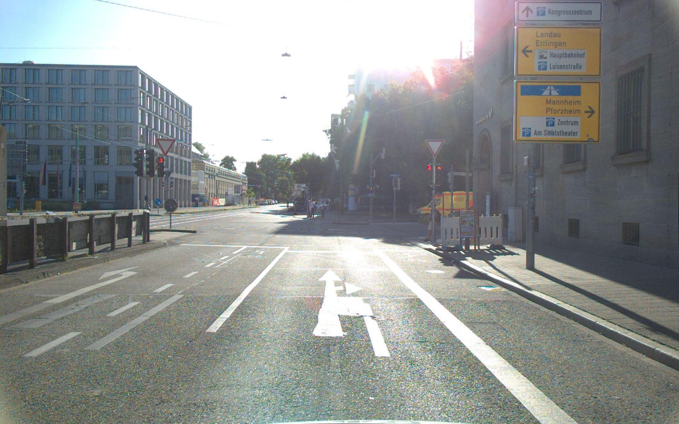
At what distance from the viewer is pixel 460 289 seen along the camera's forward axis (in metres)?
10.7

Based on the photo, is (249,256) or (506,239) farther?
(506,239)

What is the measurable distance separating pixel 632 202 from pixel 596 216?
1.98 m

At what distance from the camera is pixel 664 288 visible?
32.0 ft

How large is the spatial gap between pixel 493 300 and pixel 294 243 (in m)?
13.1

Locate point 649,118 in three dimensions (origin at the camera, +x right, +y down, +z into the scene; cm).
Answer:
(721, -203, 1351)

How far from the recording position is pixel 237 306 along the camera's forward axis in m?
8.48

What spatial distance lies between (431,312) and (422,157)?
169 ft

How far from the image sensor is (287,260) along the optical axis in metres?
15.6

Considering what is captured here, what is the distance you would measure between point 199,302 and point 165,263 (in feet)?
18.1

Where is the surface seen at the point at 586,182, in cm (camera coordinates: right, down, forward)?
(715, -73, 1694)

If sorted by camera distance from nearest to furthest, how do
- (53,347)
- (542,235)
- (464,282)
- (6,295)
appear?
1. (53,347)
2. (6,295)
3. (464,282)
4. (542,235)

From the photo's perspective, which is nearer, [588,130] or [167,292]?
[167,292]

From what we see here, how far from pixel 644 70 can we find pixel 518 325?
9.02 m

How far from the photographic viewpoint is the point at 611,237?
1543cm

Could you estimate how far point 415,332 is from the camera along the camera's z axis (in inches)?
277

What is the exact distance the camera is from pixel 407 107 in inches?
2443

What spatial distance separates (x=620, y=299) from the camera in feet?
29.2

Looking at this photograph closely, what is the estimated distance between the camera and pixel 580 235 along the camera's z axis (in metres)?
17.4

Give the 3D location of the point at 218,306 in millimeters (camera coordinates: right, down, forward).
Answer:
(-1860, 1367, 8385)

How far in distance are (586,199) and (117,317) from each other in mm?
13978

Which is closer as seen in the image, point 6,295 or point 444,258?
point 6,295

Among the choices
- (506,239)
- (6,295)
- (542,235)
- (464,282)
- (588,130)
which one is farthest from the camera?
(506,239)
